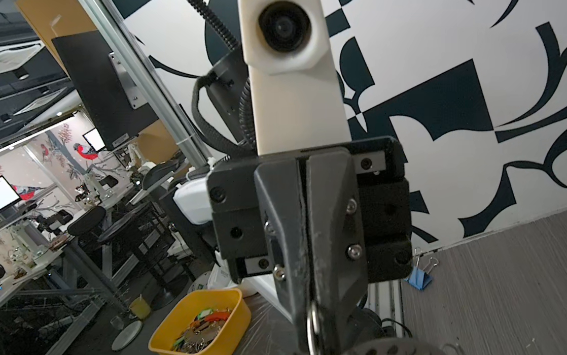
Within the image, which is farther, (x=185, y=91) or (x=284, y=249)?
(x=185, y=91)

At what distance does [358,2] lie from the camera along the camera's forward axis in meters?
0.550

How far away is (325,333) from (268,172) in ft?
0.239

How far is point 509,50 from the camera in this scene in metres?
0.527

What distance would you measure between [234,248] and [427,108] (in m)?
0.531

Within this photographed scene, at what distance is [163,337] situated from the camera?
86.5 centimetres

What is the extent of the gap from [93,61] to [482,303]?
82.5cm

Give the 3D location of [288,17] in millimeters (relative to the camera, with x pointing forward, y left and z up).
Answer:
(143, -3, 63)

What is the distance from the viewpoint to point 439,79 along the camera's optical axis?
1.884ft

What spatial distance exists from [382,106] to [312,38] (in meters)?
0.511

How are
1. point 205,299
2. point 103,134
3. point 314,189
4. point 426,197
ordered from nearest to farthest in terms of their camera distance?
point 314,189
point 426,197
point 103,134
point 205,299

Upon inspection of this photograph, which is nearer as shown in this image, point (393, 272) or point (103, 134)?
point (393, 272)

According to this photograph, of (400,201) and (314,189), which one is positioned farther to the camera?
(400,201)

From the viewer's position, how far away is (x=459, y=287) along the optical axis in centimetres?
55.4

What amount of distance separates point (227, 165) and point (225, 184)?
14mm

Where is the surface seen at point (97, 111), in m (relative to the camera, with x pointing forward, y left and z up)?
(0.724, 0.365, 0.123)

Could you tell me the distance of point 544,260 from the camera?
503 mm

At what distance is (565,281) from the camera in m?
0.457

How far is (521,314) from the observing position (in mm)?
460

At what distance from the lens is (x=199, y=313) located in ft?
2.999

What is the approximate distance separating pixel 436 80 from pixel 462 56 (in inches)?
2.13

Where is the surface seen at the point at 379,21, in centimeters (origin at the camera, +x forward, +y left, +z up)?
(55.5, -16.3, 24.6)

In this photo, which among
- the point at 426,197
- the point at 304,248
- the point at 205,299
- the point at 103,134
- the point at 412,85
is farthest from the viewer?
the point at 205,299
